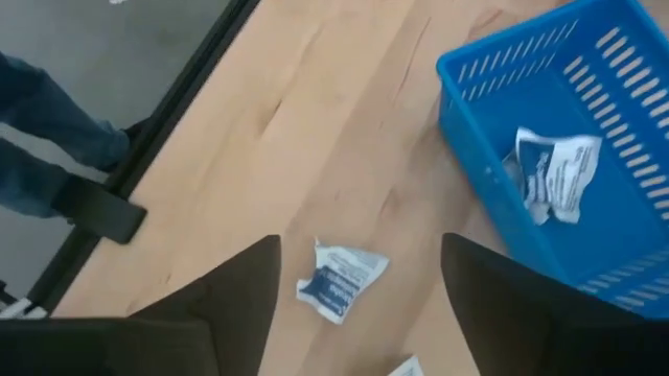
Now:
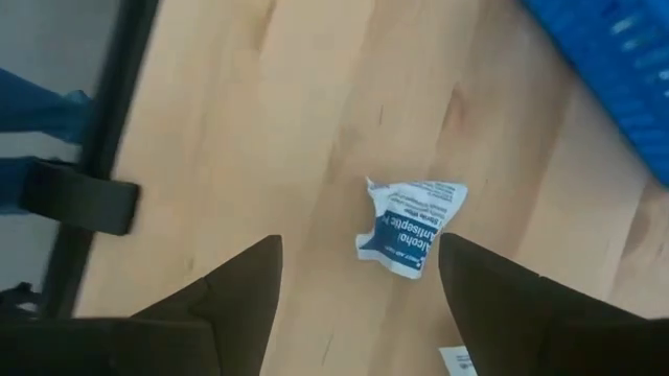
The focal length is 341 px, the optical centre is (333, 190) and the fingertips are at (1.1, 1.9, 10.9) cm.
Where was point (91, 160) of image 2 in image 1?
[117, 183]
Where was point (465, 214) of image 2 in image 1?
[383, 281]
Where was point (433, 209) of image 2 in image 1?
[359, 271]
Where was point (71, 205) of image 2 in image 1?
[91, 213]
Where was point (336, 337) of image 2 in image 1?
[266, 361]
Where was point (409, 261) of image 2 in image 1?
[333, 308]
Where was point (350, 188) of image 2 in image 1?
[302, 244]
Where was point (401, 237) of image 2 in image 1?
[331, 288]
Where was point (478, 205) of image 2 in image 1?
[394, 276]
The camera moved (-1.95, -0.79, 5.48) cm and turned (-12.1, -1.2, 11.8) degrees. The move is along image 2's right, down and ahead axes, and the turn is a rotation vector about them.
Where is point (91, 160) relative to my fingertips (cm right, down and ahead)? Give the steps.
Same point in image 1: (117, 183)
Lens distortion: small
With the camera's turn undone = (117, 183) rotated by (12.1, 1.2, -11.8) degrees = (120, 155)
Parallax in x = 120 - 91 = 29 px
Pixels from centre = 120 - 333 = -213 px
Depth = (focal length · move right - pixels from centre · move ahead) / parallax = (341 · (-1.95) - (-213) · 5.48) / 29 = (-664.95 - (-1167.24)) / 29 = 502.29 / 29 = 17.3 cm
Right of the camera ≈ -12.4 cm
Down from the camera ≈ -1.6 cm
From the fingertips = (right, down, depth) - fingertips = (-12.4, -1.6, 17.3) - (1.1, 1.9, 10.9) = (-13.5, -3.5, 6.4) cm
Between the fingers? no
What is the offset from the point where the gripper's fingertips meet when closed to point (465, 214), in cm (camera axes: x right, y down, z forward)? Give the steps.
Same point in image 1: (383, 281)
Lens distortion: small
With the camera's turn undone = (383, 281) rotated by (12.1, 1.2, -11.8) degrees = (399, 195)
Parallax in x = 399 - 465 = -66 px
Pixels from centre = 399 - 333 = 66 px
Depth = (focal length · move right - pixels from centre · move ahead) / parallax = (341 · (-1.95) - 66 · 5.48) / (-66) = (-664.95 - 361.68) / (-66) = -1026.63 / (-66) = 15.6 cm
Right of the camera = (x - centre x) · depth / focal length = (465 - 333) · 15.6 / 341 = 6.0 cm
Down from the camera = (y - centre y) · depth / focal length = (214 - 190) · 15.6 / 341 = 1.1 cm
From the fingertips = (right, down, depth) - fingertips = (6.0, 1.1, 15.6) - (1.1, 1.9, 10.9) = (4.9, -0.8, 4.7) cm
Between the fingers? no
